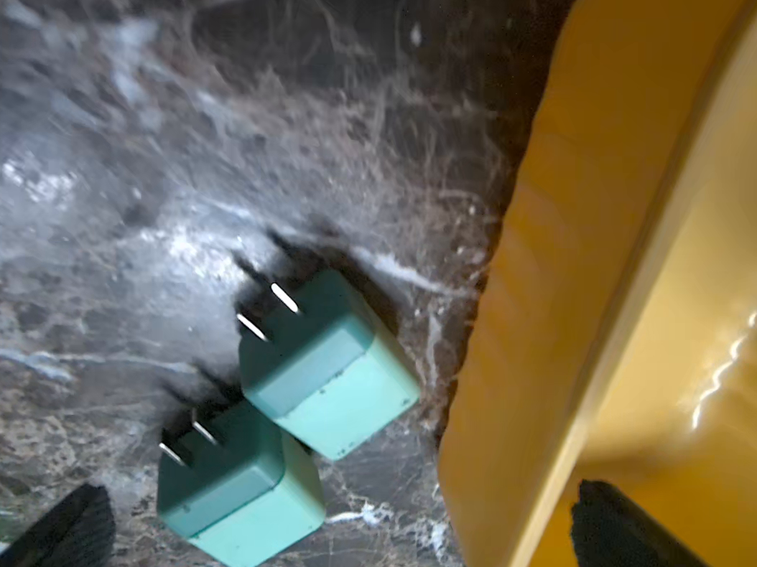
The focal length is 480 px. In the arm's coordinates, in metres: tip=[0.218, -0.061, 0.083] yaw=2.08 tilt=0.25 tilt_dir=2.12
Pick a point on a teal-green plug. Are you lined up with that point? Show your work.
Teal-green plug: pixel (330, 378)
Spot straight below the gripper: (293, 343)
Gap right in the picture ≈ 0.010 m
Gap up in the picture ≈ -0.011 m
Picture right, in the arm's axes = (cos(yaw), sin(yaw)) = (cos(2.08), sin(2.08)) = (-0.487, 0.873)
Picture up, in the arm's axes = (-sin(yaw), cos(yaw)) = (-0.873, -0.487)
Move = gap right · picture right + gap up · picture up = 0.010 · (-0.487, 0.873) + (-0.011) · (-0.873, -0.487) = (0.005, 0.014) m
Target = tip + move = (0.218, -0.061) + (0.005, 0.014) = (0.223, -0.047) m
Distance to move = √(0.005² + 0.014²) = 0.015 m
Lined up (within 0.02 m)? 0.015 < 0.02, so yes
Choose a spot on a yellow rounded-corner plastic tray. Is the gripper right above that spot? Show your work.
Yellow rounded-corner plastic tray: pixel (756, 319)
Spot straight below the gripper: (293, 343)
Gap right in the picture ≈ 0.205 m
Gap up in the picture ≈ -0.039 m (measured parallel to the ground, though from here the point appears above the landing spot)
Picture right, in the arm's axes = (cos(yaw), sin(yaw)) = (cos(2.08), sin(2.08)) = (-0.487, 0.873)
Picture up, in the arm's axes = (-sin(yaw), cos(yaw)) = (-0.873, -0.487)
Move = gap right · picture right + gap up · picture up = 0.205 · (-0.487, 0.873) + (-0.039) · (-0.873, -0.487) = (-0.066, 0.198) m
Target = tip + move = (0.218, -0.061) + (-0.066, 0.198) = (0.152, 0.137) m
Distance to move = √((-0.066)² + 0.198²) = 0.209 m
Lined up (within 0.02 m)? 0.209 ≥ 0.02, so no
